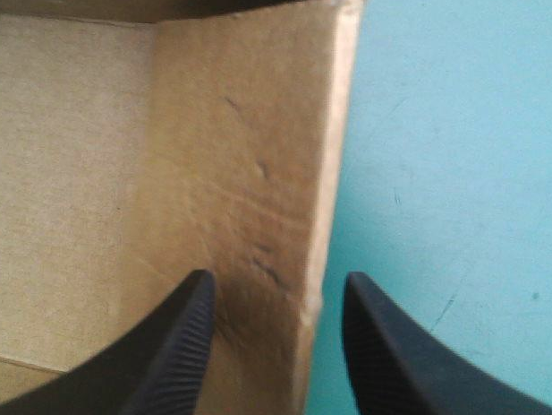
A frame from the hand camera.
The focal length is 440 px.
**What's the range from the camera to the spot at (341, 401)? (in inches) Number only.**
8.6

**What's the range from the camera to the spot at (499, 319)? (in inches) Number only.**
8.2

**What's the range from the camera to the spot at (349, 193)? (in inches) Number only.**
8.5

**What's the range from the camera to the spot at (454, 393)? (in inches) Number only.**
2.7

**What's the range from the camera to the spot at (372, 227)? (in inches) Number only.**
8.5

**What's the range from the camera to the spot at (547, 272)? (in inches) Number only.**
8.0

